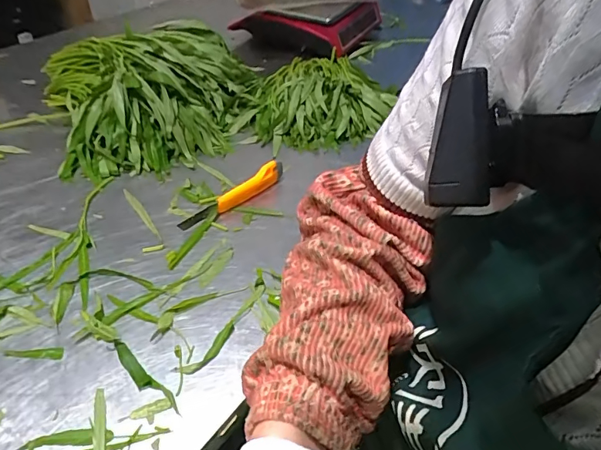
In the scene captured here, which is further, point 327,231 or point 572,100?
point 327,231

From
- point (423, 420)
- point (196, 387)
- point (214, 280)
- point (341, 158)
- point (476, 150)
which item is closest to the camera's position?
point (476, 150)

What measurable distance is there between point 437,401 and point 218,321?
12.28 inches

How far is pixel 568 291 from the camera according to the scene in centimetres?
19.6

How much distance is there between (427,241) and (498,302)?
0.09 m

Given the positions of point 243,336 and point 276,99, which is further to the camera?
point 276,99

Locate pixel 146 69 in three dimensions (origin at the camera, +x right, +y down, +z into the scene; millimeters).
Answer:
(-299, -303, 851)

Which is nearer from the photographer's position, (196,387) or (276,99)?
(196,387)

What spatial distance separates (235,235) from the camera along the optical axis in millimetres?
642

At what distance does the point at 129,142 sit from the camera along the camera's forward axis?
77.5cm

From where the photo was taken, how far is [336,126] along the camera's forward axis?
0.80 metres

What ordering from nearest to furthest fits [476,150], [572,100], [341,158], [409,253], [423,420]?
[572,100]
[476,150]
[423,420]
[409,253]
[341,158]

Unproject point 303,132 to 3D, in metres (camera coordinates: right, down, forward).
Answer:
(0.006, -0.171, 0.812)

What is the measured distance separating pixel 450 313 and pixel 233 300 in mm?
343

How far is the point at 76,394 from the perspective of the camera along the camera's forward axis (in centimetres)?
45.8

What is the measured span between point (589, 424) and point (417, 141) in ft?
0.57

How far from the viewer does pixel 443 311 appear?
267mm

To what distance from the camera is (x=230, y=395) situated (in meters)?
0.48

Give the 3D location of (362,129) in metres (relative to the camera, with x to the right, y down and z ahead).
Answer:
(0.117, -0.178, 0.819)

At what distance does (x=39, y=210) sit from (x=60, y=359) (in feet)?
0.96

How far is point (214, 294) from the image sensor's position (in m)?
0.56

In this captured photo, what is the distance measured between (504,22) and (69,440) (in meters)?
0.49

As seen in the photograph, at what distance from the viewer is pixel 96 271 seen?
586mm
